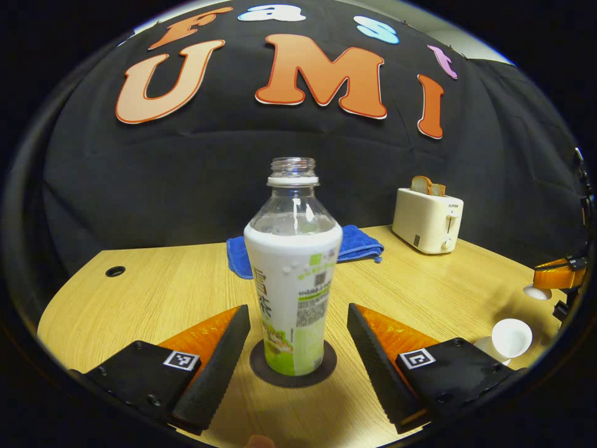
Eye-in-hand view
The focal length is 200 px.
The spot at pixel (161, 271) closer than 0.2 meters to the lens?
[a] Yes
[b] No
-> b
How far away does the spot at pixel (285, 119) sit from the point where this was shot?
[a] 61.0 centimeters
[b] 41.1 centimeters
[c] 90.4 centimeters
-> b
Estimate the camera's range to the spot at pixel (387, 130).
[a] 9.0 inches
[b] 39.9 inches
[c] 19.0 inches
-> c
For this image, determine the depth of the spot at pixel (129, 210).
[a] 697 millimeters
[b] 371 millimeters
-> b
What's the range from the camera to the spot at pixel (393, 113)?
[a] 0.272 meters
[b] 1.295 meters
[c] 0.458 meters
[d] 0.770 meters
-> c
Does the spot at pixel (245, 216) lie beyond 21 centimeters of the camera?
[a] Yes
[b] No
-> a
